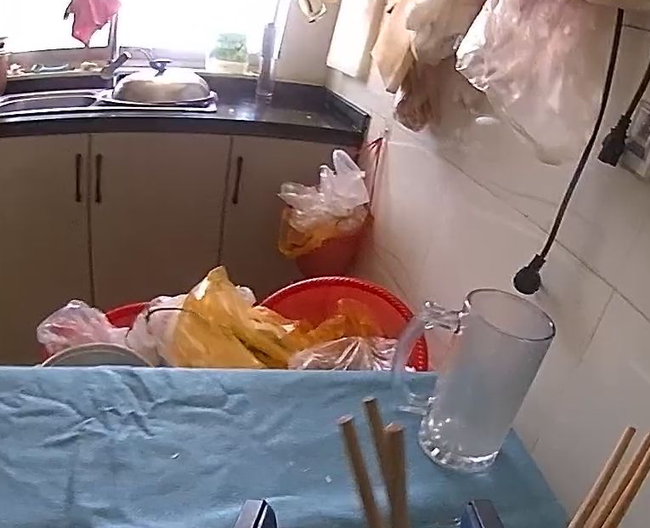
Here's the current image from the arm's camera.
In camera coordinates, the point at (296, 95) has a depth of 174.1 centimetres.
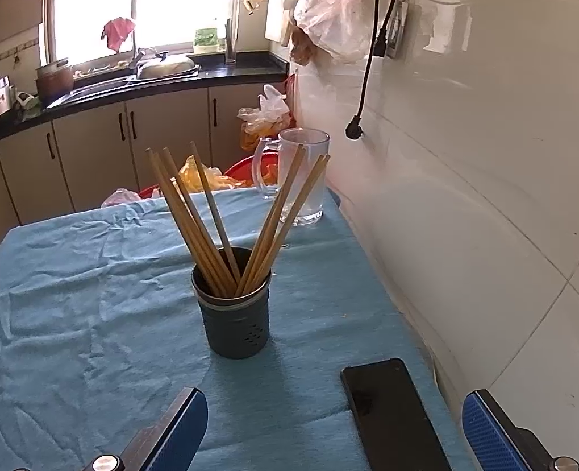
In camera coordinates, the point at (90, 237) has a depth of 56.3 centimetres.
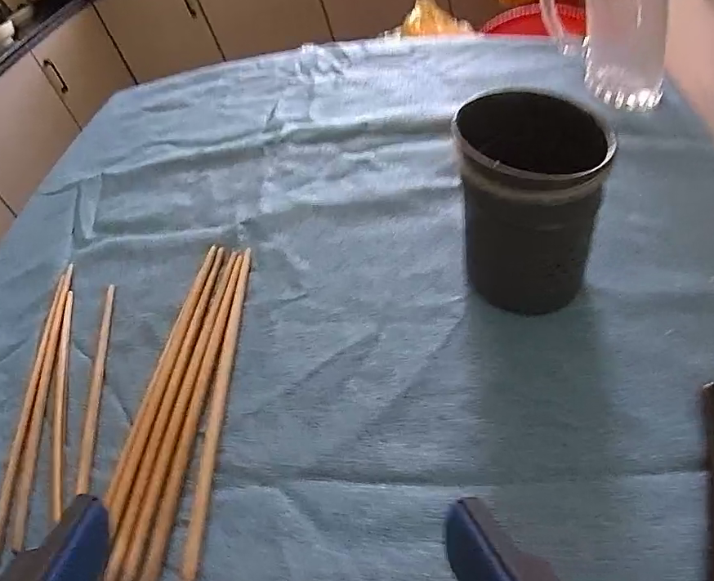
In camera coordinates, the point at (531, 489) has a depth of 21.4 centimetres.
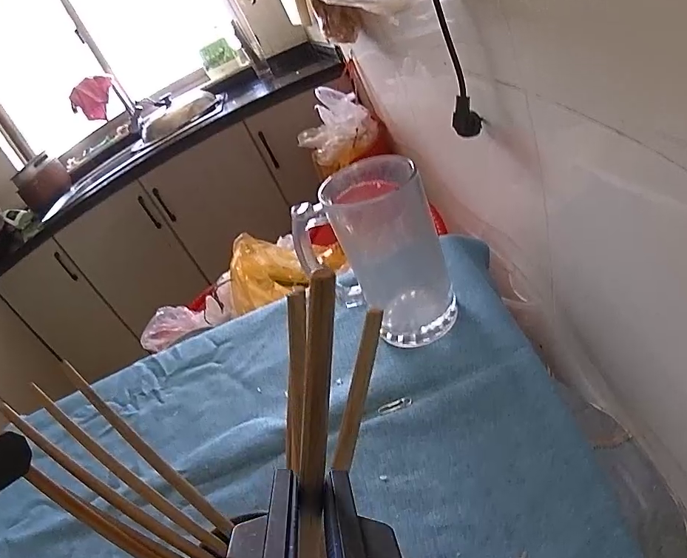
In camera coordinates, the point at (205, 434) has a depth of 40.1 centimetres.
